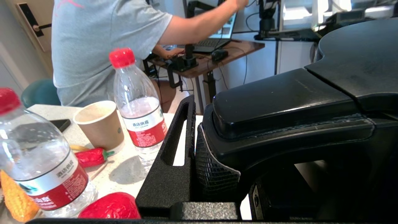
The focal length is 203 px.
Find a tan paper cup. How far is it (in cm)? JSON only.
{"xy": [99, 124], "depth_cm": 37.1}
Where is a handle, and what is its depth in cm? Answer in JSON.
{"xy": [36, 28], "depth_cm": 159.6}
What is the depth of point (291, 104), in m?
0.07
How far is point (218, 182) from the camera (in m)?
0.07
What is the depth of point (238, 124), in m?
0.07
